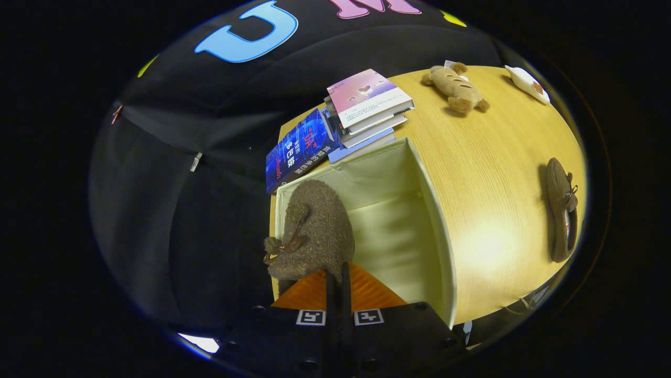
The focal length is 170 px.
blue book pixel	(299,153)
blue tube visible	NO
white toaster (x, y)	no white toaster in this image
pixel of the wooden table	(488,174)
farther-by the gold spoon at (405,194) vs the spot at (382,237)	not in view
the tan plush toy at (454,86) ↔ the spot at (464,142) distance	17.5 centimeters
